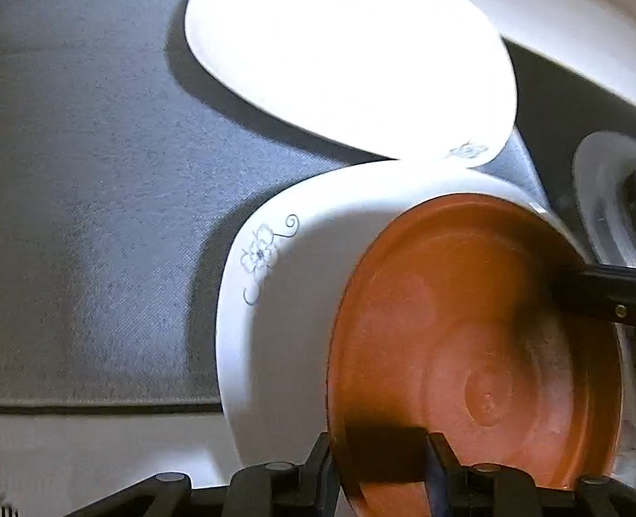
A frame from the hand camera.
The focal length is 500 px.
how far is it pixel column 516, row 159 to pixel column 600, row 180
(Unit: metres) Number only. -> 0.096
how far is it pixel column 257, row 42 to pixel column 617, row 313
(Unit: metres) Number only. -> 0.230
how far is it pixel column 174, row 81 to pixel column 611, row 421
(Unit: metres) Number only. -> 0.259
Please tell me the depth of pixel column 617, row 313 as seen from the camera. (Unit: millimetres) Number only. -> 160
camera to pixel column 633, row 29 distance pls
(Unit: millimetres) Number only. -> 435
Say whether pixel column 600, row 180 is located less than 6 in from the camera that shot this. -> no
